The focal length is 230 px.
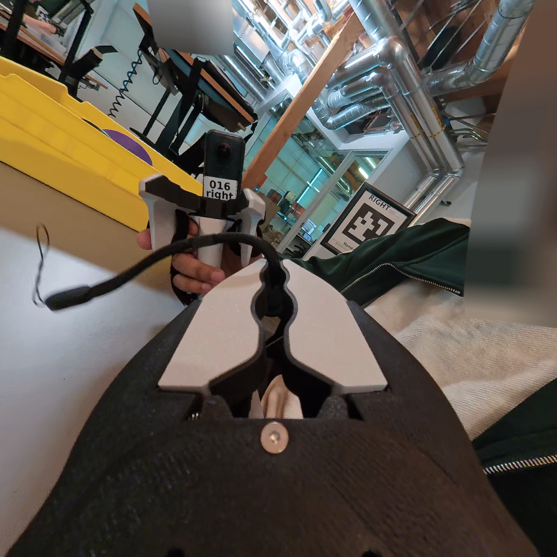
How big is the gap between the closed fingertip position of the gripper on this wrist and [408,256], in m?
0.31

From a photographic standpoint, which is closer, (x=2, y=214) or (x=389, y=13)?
(x=2, y=214)

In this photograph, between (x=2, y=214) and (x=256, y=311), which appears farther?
(x=2, y=214)

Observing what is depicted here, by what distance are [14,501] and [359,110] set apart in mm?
4099

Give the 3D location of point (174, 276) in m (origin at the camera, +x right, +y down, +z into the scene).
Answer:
(-0.111, -0.002, 0.250)

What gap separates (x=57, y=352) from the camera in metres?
0.16

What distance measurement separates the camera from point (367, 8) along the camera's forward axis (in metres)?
2.01

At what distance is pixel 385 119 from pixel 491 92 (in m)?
1.41

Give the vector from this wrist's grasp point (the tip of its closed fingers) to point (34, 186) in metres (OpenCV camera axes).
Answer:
(-0.307, -0.106, 0.151)

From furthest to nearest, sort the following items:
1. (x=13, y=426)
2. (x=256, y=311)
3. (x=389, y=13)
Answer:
(x=389, y=13)
(x=13, y=426)
(x=256, y=311)

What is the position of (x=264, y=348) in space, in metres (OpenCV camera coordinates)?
(-0.005, 0.023, 0.078)

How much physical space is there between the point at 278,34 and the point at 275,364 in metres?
5.08

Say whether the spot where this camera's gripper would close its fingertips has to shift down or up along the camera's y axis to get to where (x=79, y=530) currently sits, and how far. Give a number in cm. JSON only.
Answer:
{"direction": "down", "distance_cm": 5.1}

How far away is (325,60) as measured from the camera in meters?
2.47

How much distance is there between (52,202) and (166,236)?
0.723 ft

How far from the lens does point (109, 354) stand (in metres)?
0.18

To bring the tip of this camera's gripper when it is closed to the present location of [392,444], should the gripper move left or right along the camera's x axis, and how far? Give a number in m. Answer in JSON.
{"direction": "right", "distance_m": 0.025}

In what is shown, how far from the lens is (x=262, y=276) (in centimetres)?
11.1

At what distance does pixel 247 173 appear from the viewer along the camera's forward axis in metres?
2.78

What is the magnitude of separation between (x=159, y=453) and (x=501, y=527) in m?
0.07

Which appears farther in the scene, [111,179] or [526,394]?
[111,179]

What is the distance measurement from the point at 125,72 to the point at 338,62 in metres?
4.91

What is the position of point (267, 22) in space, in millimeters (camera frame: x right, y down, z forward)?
(-163, -3745, 3418)

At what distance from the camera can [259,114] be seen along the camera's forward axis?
16.335 ft

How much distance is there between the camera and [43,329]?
0.538 feet

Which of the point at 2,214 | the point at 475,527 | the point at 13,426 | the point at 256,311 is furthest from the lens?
the point at 2,214

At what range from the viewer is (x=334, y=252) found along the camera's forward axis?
101.5cm
